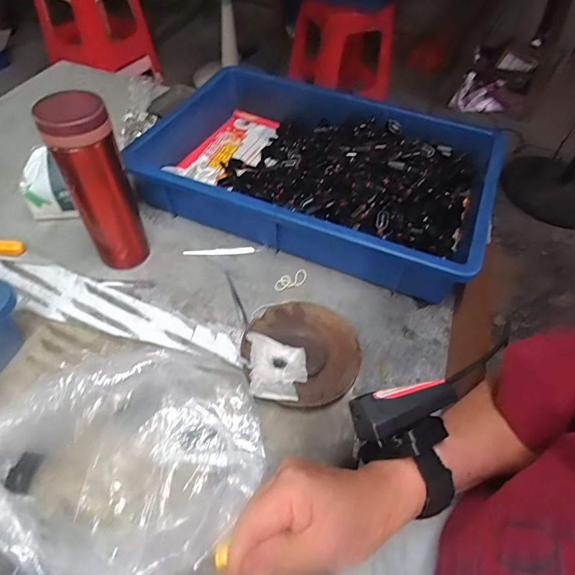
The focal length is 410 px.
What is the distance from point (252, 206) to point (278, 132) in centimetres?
26.4

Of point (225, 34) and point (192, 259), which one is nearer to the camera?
point (192, 259)

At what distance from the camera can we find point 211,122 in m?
0.64

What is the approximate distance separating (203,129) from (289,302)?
341 millimetres

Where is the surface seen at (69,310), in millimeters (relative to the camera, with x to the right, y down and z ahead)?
(-237, 25, 447)

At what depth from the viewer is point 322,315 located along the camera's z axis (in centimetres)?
44.6

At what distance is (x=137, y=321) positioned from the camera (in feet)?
1.46

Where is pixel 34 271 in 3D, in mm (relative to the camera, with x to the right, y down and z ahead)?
(-289, -18, 470)

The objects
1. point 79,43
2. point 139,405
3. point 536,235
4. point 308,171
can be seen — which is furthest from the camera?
point 79,43

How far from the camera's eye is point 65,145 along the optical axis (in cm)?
36.1

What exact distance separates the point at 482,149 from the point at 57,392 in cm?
59.0

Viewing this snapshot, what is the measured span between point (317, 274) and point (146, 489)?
28.2 cm

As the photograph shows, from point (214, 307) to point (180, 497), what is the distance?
19.4 centimetres

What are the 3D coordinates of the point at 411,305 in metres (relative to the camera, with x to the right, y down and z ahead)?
(0.142, 0.021, 0.471)

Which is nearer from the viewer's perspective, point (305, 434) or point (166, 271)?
point (305, 434)

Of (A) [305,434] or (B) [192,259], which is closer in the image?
(A) [305,434]

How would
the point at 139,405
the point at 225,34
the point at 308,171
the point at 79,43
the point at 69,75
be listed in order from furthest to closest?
the point at 225,34
the point at 79,43
the point at 69,75
the point at 308,171
the point at 139,405

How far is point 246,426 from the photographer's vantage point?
0.34 m

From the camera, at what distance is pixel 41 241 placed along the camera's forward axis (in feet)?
1.66

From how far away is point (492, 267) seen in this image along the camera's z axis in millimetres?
1388

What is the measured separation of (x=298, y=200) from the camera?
513 mm

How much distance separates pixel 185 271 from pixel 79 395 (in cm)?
21.4

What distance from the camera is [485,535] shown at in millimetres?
267
